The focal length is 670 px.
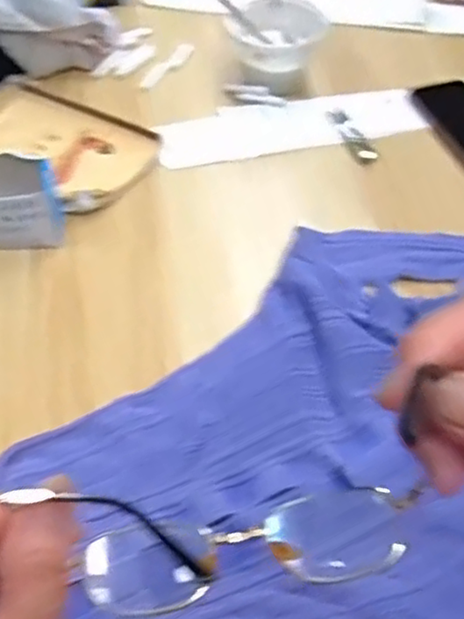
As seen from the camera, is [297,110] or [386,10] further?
[386,10]

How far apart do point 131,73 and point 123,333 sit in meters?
0.412

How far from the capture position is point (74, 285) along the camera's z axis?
2.132ft

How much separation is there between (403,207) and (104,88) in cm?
40.1

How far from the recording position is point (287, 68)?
819mm

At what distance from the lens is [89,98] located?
844 mm

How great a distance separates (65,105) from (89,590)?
1.866 ft

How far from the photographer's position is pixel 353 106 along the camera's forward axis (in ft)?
2.710

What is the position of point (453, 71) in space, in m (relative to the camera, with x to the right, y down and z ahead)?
(0.268, -0.289, 0.868)

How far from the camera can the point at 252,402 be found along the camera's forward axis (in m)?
0.558

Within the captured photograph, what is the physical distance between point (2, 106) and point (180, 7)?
1.083 ft

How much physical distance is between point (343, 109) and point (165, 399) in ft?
1.472

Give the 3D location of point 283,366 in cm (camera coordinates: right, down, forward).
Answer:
(4.2, 4.9, 57.4)

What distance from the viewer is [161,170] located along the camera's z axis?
73.4 cm

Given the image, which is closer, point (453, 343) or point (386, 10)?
point (453, 343)

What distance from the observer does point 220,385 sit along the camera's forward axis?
56.5 cm

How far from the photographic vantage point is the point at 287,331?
587mm

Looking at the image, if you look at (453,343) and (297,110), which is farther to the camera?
(297,110)

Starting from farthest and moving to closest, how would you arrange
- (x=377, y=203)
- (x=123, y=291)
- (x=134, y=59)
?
(x=134, y=59) > (x=377, y=203) > (x=123, y=291)

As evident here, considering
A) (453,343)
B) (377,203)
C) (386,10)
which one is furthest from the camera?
(386,10)

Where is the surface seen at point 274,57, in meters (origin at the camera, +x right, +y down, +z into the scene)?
(0.048, -0.295, 0.818)

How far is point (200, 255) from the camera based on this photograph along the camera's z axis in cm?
68.0

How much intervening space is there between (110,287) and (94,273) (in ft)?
0.076
